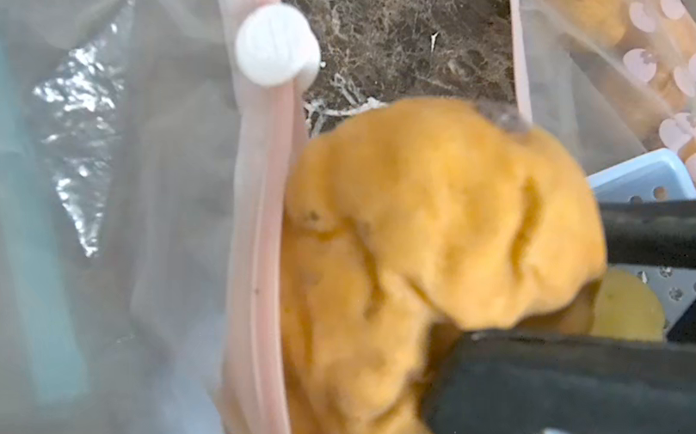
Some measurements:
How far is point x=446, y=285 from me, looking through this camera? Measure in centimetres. 9.3 cm
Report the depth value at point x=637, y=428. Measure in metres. 0.078 m
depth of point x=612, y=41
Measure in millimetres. 454 mm
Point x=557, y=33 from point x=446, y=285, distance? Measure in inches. 15.1 in
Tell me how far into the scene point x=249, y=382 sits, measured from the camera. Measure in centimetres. 10.0 cm
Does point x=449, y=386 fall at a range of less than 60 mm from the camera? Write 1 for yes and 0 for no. 0
